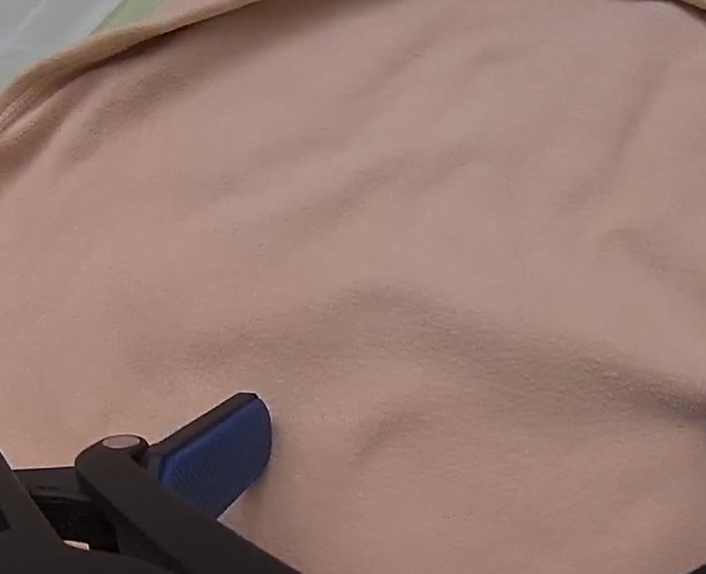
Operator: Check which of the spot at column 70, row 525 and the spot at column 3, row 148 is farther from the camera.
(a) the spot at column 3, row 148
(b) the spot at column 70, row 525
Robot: (a)
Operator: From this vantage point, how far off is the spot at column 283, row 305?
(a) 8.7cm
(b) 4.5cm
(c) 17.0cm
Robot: (c)
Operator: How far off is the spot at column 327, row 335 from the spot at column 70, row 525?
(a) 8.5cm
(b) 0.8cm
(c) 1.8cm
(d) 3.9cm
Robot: (a)
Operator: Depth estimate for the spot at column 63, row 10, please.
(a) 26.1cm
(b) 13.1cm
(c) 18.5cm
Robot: (a)
